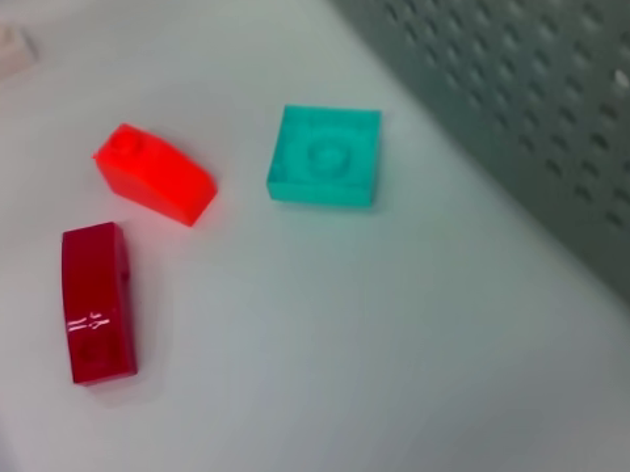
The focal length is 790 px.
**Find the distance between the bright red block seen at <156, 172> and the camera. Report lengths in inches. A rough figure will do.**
around 10 in

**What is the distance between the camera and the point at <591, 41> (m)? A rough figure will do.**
around 0.15 m

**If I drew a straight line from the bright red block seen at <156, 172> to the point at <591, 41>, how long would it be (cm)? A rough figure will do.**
around 14 cm

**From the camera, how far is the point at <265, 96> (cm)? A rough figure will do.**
around 27 cm

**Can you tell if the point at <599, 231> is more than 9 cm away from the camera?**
yes

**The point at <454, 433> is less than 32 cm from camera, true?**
yes

